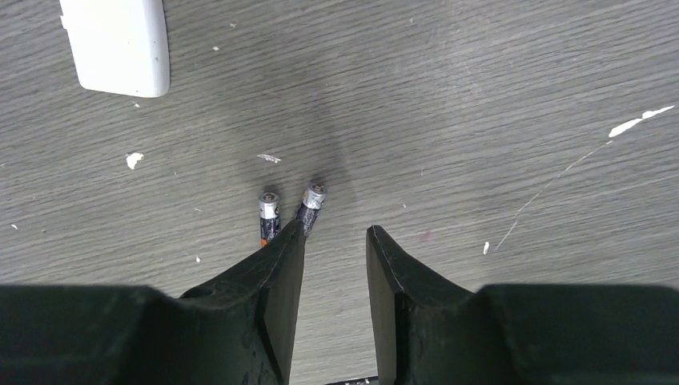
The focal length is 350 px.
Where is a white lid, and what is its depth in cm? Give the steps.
Position in the image: (120, 44)
Opposite edges: (71, 48), (168, 48)
Apparent span = 168 - 71 = 97 px
Real span ≈ 3.7 cm
Depth = focal length · real span / apparent span = 350 · 3.7 / 97 = 13.4 cm
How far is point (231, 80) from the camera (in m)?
0.15
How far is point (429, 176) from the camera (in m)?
0.17
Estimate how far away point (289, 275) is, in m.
0.10
